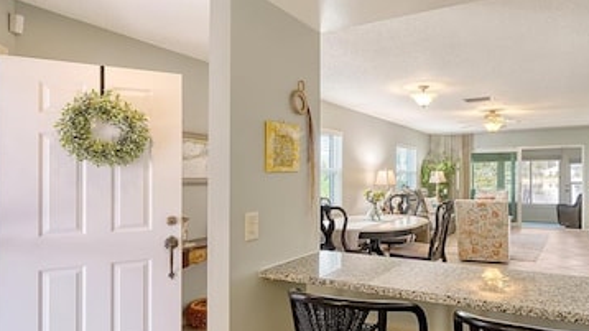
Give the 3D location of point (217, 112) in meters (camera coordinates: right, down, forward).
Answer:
(-0.29, -0.22, 1.71)

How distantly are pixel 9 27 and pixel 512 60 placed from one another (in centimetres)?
370

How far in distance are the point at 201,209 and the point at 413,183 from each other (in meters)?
6.66

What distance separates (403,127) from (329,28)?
662 centimetres

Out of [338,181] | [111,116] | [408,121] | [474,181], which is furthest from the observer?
[474,181]

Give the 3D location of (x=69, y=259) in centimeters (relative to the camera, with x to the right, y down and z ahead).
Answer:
(-127, 56, 264)

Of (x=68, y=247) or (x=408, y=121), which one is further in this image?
(x=408, y=121)

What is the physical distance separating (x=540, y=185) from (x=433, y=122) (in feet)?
12.1

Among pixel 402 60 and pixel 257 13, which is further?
pixel 402 60

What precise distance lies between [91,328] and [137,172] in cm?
98

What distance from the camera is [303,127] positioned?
83.2 inches

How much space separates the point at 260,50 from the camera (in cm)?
183

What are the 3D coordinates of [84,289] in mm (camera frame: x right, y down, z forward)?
(-1205, 745, 2661)

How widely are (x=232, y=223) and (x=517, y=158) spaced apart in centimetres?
907

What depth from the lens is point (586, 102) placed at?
187 inches

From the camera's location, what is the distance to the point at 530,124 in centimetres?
715

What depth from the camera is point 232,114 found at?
1.69 m

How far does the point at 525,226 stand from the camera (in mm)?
8208

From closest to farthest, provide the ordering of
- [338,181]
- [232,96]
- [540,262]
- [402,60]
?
[232,96]
[402,60]
[540,262]
[338,181]

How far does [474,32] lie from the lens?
2.60m

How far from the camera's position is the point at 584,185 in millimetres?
7627

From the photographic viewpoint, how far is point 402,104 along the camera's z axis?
18.4 ft

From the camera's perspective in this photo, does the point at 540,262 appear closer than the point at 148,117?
No
